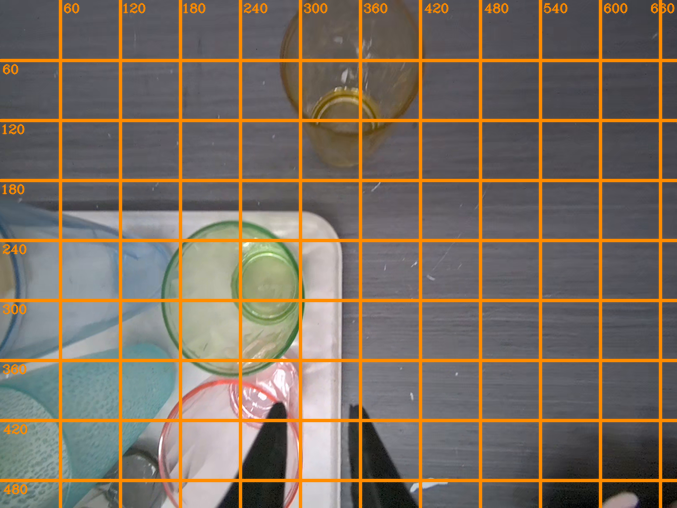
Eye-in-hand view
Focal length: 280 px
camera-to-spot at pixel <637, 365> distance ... 9.9 inches
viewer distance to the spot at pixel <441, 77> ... 10.1 inches
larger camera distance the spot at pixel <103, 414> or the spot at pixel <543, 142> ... the spot at pixel <543, 142>
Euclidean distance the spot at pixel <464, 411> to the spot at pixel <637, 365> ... 5.9 inches
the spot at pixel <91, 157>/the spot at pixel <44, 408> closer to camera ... the spot at pixel <44, 408>
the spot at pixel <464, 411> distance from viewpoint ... 9.9 inches
